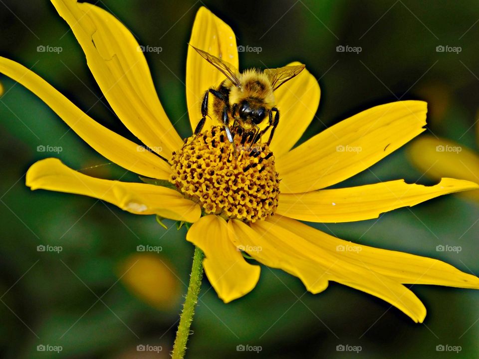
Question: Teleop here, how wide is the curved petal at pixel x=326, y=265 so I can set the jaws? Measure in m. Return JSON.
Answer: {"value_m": 0.007}

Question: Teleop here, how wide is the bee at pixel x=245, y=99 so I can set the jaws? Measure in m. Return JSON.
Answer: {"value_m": 0.016}

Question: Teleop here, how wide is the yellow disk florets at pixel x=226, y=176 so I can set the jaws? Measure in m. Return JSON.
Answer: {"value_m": 0.014}

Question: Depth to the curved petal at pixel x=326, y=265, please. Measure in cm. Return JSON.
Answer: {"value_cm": 9.8}

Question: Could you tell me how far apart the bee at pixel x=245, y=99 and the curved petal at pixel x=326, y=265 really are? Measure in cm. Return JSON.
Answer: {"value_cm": 2.3}

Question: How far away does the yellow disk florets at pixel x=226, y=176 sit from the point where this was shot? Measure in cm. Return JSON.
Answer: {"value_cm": 10.3}

